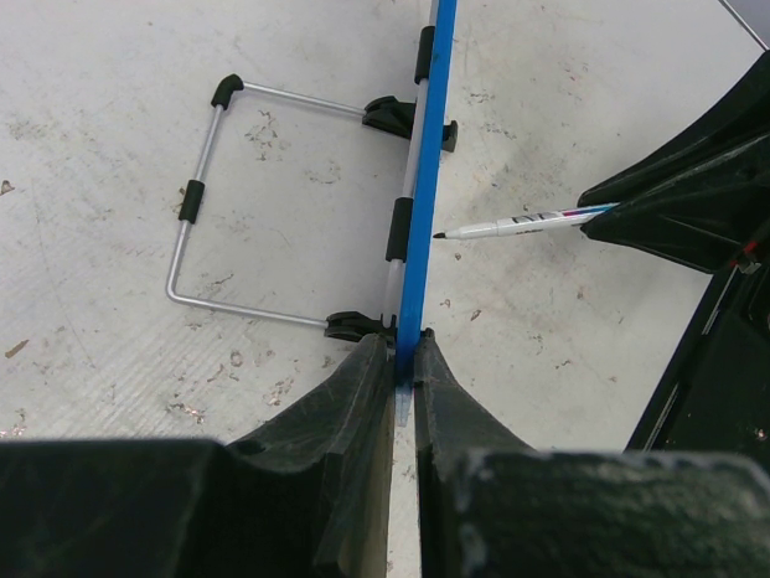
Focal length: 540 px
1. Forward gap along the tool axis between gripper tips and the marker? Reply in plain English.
Looking down the gripper's axis, the fingertips are behind the marker by 13.4 centimeters.
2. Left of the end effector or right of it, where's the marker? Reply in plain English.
To center on the marker, the arm must translate right.
